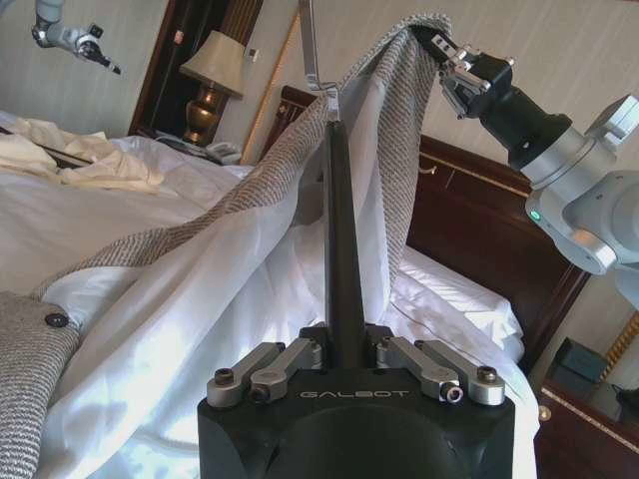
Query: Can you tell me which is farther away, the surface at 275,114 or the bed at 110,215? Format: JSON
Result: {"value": "surface at 275,114"}
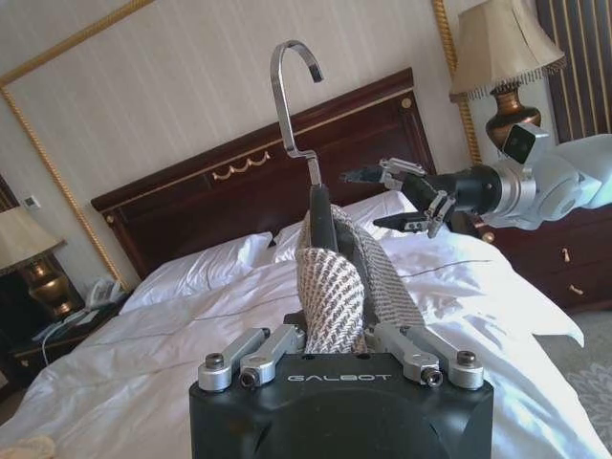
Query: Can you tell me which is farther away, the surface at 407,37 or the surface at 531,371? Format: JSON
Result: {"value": "surface at 407,37"}
